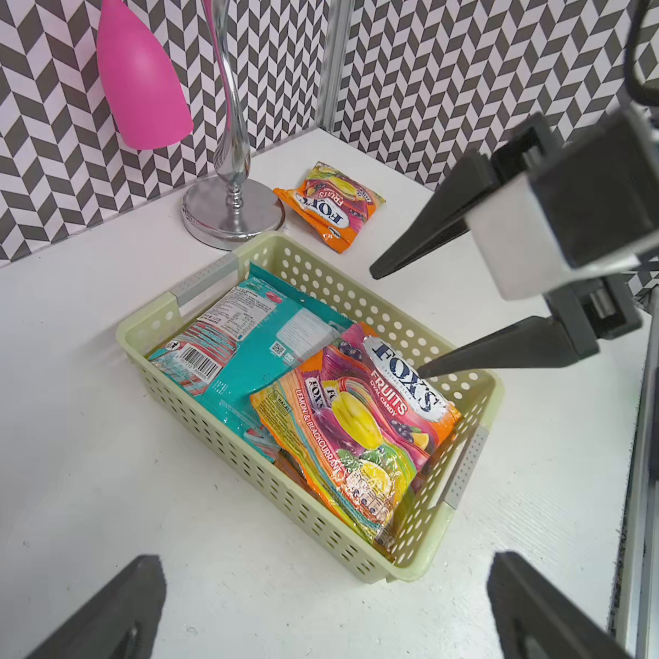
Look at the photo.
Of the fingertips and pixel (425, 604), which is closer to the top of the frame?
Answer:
the fingertips
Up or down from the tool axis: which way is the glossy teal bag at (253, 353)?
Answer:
down
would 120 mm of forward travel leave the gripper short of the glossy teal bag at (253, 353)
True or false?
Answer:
true
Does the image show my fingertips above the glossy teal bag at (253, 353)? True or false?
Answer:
false
